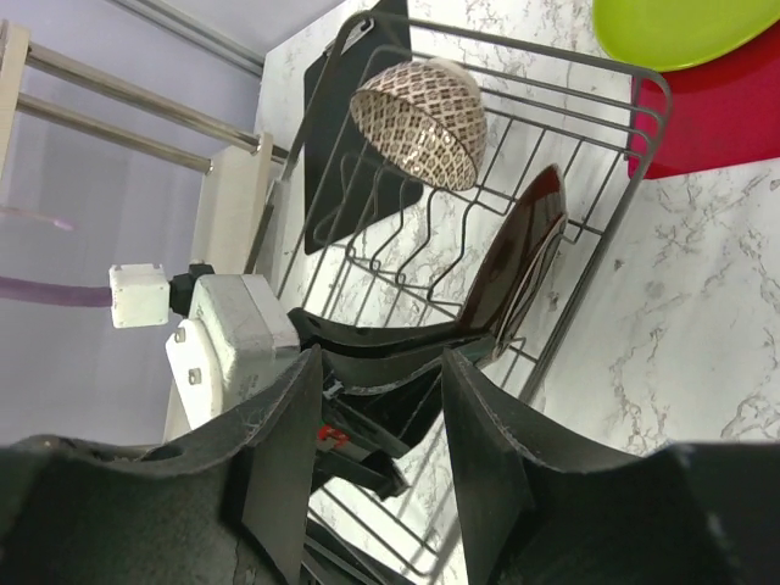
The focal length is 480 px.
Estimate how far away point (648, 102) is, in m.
0.35
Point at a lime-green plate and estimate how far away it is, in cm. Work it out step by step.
Location: (662, 35)
Edges: (596, 35), (756, 35)
Span in the image = 756 - 596 = 160 px
Real span: about 10.8 cm
Distance = focal length * real span / span in the image = 480 * 10.8 / 160 = 32.4 cm
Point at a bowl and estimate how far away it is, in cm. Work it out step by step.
Location: (418, 110)
Edges: (383, 72), (479, 168)
Span in the image = sqrt((479 - 383)^2 + (168 - 72)^2) = 136 px
Real span: about 10.1 cm
Distance = focal length * real span / span in the image = 480 * 10.1 / 136 = 35.6 cm
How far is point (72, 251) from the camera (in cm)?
69.4
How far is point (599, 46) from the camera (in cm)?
39.2
